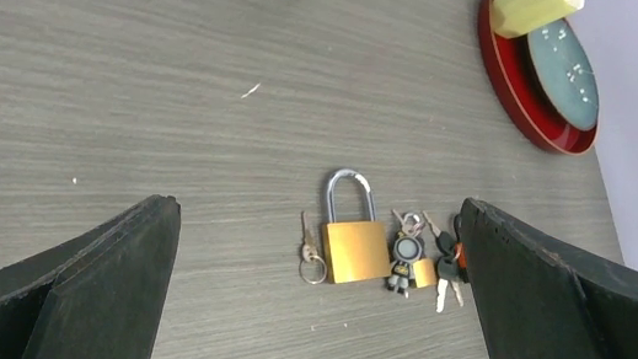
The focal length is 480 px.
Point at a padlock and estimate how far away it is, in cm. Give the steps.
Location: (355, 245)
Endpoints: (344, 168), (360, 279)
Span in the image = √((360 - 344)² + (279 - 168)²) = 112 px
Real span ≈ 9.9 cm
Depth = focal length × real span / span in the image = 480 × 9.9 / 112 = 42.4 cm
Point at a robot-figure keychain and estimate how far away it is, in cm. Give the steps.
Location: (409, 247)
Endpoints: (392, 252), (421, 254)
Span in the image = √((421 - 392)² + (254 - 252)²) = 29 px
Real span ≈ 2.8 cm
Depth = focal length × real span / span in the image = 480 × 2.8 / 29 = 46.3 cm
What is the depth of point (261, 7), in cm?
44.5
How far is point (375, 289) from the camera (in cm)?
43.6
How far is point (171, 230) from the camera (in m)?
0.139
